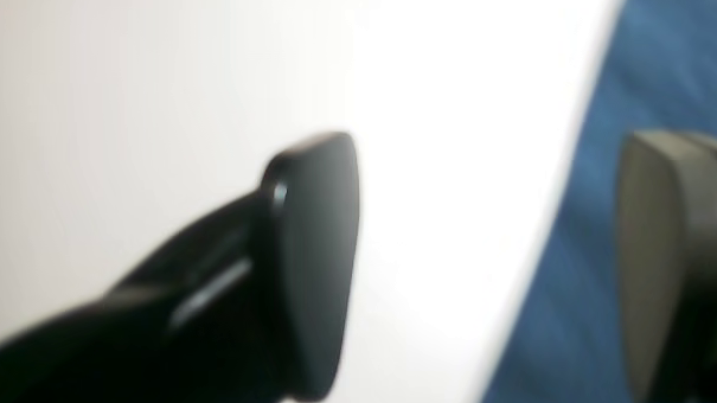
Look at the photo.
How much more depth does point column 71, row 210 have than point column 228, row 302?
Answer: 17.6 cm
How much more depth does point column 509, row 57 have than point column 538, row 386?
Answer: 4.8 cm
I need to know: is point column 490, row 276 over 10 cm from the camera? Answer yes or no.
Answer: Yes
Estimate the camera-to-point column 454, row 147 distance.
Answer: 24.3 cm
